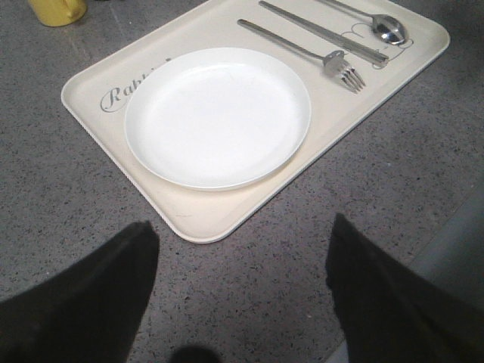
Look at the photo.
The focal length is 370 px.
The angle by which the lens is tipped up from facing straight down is 32 degrees.
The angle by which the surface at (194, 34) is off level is 1 degree.
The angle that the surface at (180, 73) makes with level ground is 37 degrees.
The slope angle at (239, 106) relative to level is 1 degree.
